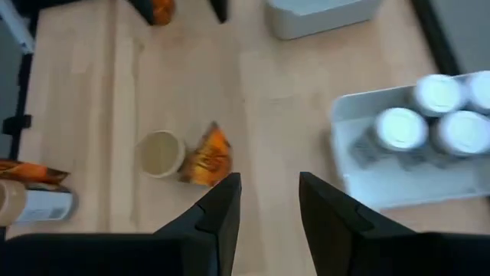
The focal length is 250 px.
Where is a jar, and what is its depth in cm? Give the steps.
Pixel: (402, 126)
Edges: (401, 108), (401, 151)
Span in pixels = 151 − 108 = 43 px
Real span ≈ 4.5 cm
Distance from the camera = focal length × real span / span in pixels = 250 × 4.5 / 43 = 26.2 cm
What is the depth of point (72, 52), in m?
0.493
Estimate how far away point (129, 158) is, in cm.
41.0
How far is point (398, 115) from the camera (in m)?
0.255
